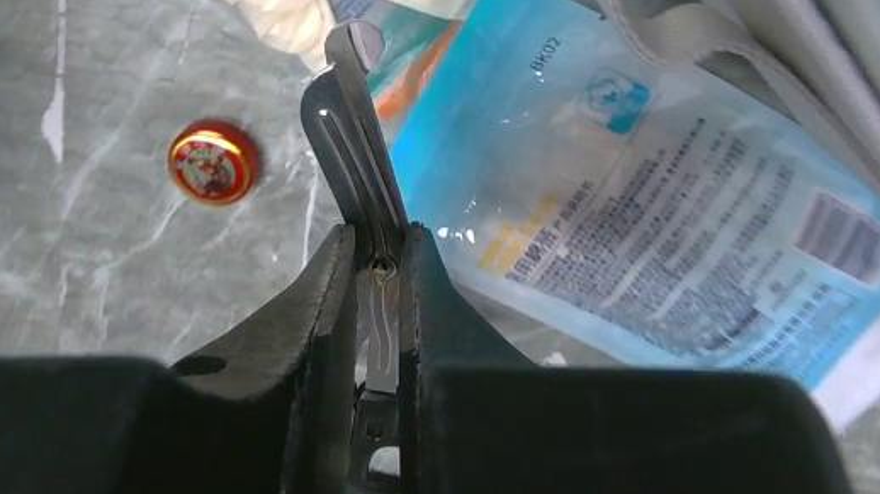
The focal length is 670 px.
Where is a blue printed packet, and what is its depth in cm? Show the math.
Pixel: (637, 206)
Endpoints: (423, 93), (866, 328)
Size in pixels = sqrt((866 - 423)^2 + (328 - 93)^2) = 501 px
Physical size ≈ 14.5 cm
Depth = focal length * physical size / size in pixels = 670 * 14.5 / 501 = 19.4 cm
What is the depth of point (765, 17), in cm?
10.5
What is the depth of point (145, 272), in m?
0.224
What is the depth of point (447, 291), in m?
0.101
